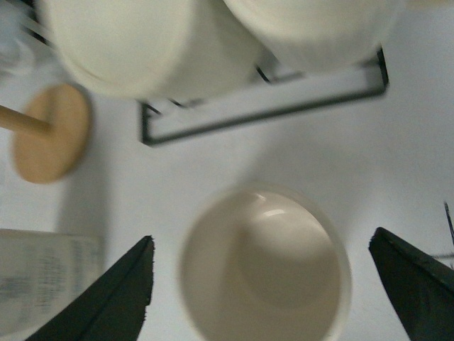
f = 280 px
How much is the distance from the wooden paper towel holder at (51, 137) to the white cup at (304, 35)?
The distance is about 0.318 metres.

